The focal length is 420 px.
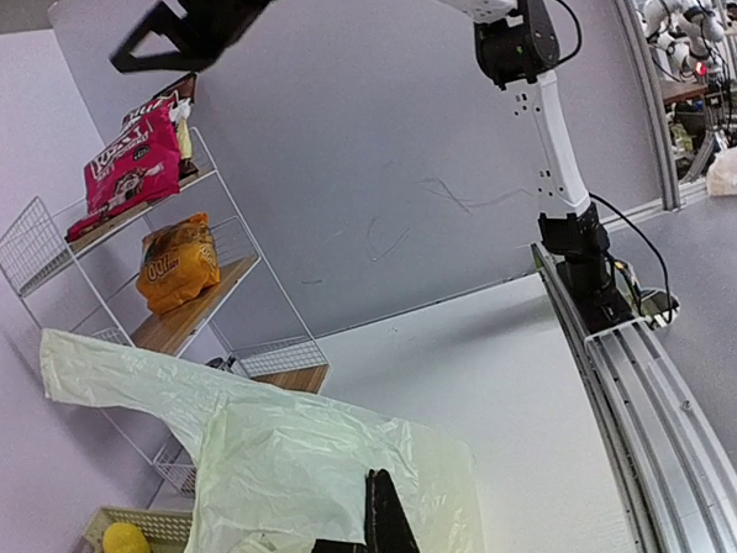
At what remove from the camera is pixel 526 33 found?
1.318 ft

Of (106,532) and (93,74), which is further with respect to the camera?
(93,74)

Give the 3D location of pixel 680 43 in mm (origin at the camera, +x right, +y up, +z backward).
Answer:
(1762, 1305, -1660)

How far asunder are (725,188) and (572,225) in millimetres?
445

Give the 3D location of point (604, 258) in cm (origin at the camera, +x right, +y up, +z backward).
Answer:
(35.4, 2.6, -56.5)

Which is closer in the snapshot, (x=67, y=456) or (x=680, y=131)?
(x=67, y=456)

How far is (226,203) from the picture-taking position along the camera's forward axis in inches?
32.08

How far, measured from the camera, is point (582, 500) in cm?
34.2

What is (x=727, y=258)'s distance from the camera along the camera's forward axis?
0.49 m

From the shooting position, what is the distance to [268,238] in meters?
0.84

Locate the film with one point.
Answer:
(279,459)

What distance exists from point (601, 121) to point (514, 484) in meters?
0.62

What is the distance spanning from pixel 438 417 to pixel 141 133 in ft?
2.09

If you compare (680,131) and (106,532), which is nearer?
(106,532)

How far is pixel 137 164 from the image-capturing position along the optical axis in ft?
1.83

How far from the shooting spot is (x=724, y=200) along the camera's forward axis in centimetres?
60.2

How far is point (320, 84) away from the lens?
69.0 cm

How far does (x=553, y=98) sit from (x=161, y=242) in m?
0.61

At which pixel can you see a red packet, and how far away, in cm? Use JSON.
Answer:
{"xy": [129, 167], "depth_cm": 56.3}
